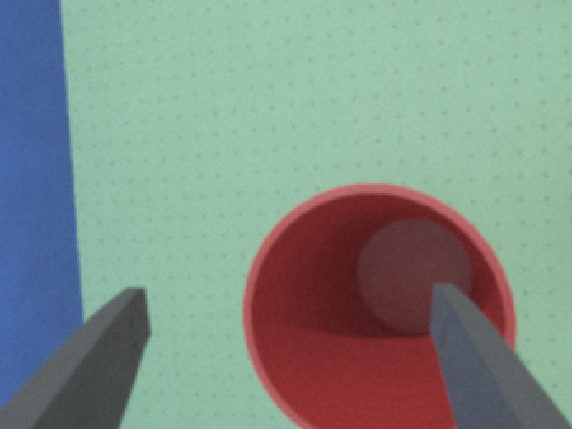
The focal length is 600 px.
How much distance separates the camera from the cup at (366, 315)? Approx. 283 millimetres
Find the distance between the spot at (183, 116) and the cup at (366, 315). Approx. 142 millimetres
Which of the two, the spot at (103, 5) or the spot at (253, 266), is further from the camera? The spot at (103, 5)
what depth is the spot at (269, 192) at Approx. 310 millimetres
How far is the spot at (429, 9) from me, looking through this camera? Approx. 281 millimetres
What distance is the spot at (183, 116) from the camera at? Approx. 325 millimetres
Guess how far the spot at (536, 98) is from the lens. Approx. 267 millimetres
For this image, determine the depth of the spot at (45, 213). Approx. 473 millimetres
